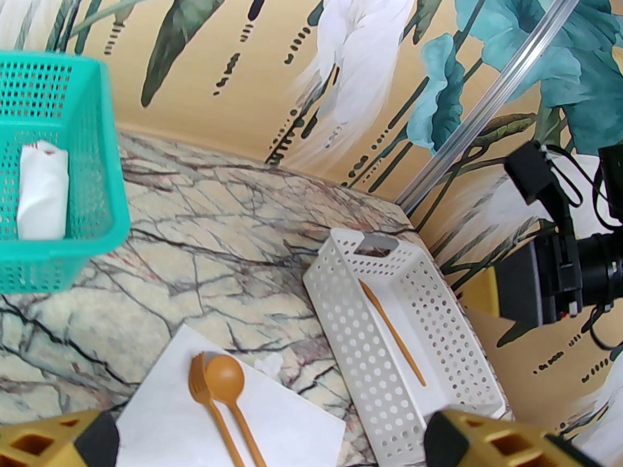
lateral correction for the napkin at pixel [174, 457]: left
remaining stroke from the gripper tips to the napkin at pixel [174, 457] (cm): 8.8
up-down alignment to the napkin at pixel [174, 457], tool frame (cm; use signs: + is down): 16.9
